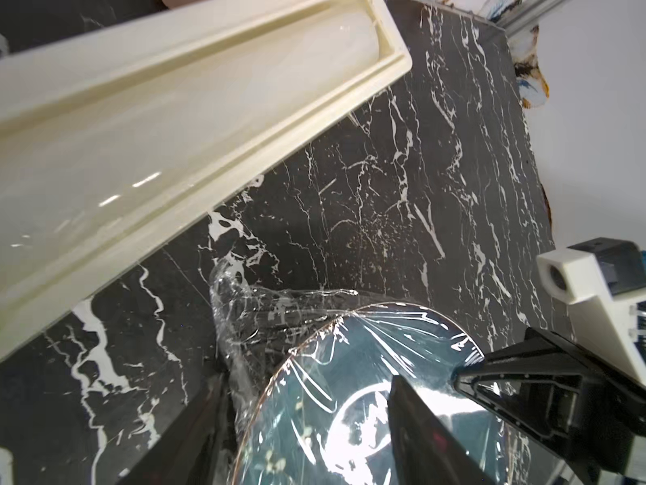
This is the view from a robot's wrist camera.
Would you say the spot at 174,15 is behind the spot at 32,264, depth-wise, from the camera's view? Answer yes or no. yes
For the spot at 22,185 and the spot at 357,60, whose distance to the camera is larger? Answer in a sentence. The spot at 357,60 is the farther one.
the depth at the spot at 231,55 (centimetres)? Tell me briefly. Roughly 15.1 cm from the viewpoint.
Depth reading at the spot at 222,221 (centimetres)? Tell me briefly. Depth: 21.3 cm.
What distance is the spot at 536,309 from the camera at (centimetres)? Tell me briefly. Close to 48.0 cm.
